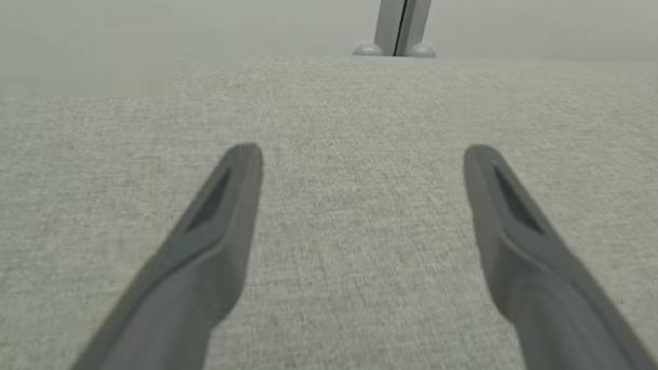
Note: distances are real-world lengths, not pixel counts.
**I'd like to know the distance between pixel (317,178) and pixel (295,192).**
About 0.5 in, straight-line.

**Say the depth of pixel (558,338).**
The depth is 2.7 in.

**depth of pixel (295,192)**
About 7.8 in.

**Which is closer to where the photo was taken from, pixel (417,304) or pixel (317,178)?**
Pixel (417,304), I think.

